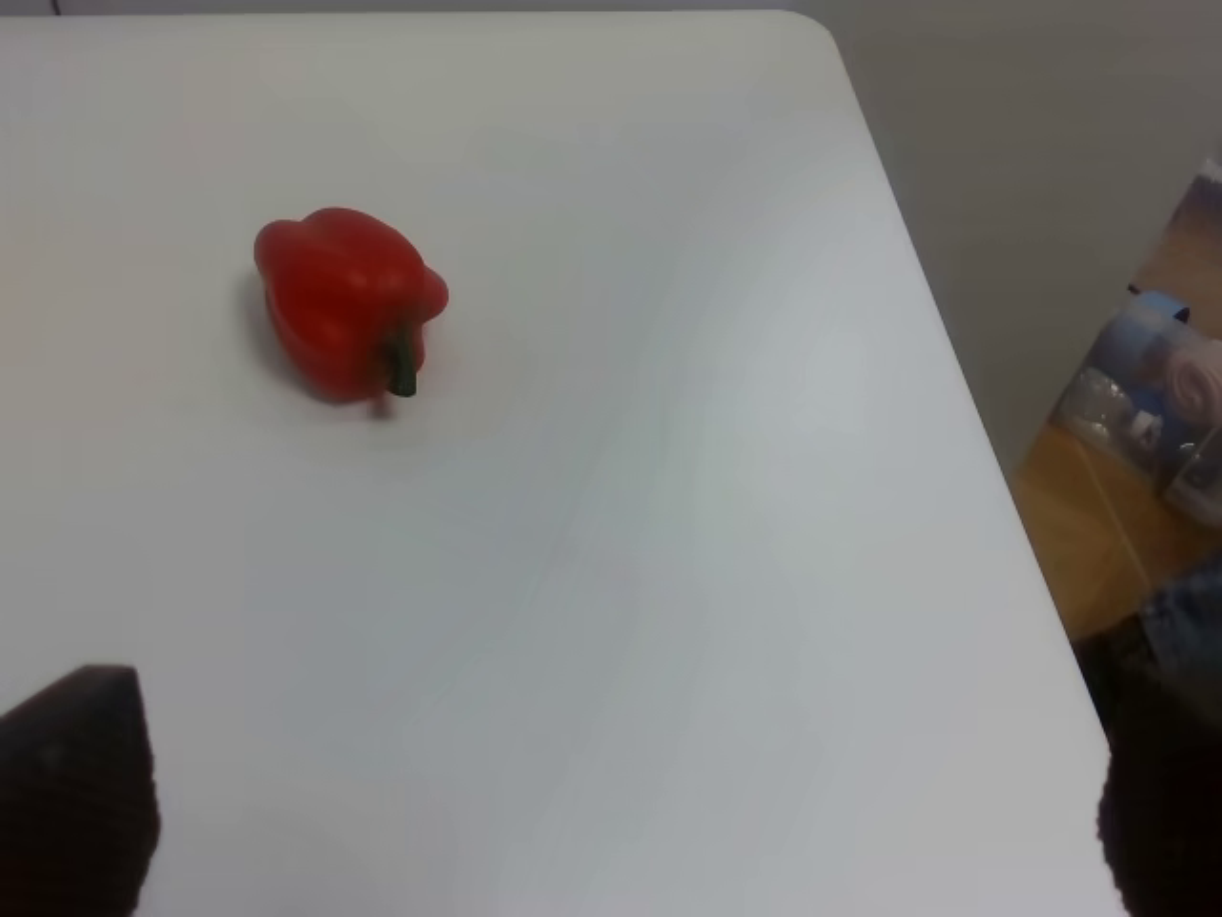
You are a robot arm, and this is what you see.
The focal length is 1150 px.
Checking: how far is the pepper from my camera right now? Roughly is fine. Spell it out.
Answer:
Forty centimetres
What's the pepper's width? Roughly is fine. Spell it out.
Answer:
Six centimetres
